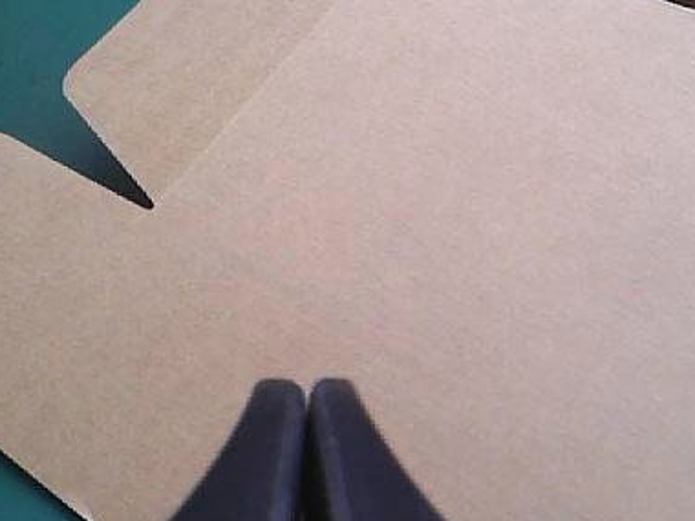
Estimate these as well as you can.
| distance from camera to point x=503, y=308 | 30.8 cm. |
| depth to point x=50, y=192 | 36.2 cm. |
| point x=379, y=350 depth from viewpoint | 30.8 cm. |
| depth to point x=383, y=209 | 33.6 cm. |
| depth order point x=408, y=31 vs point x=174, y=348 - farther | Point x=408, y=31. |
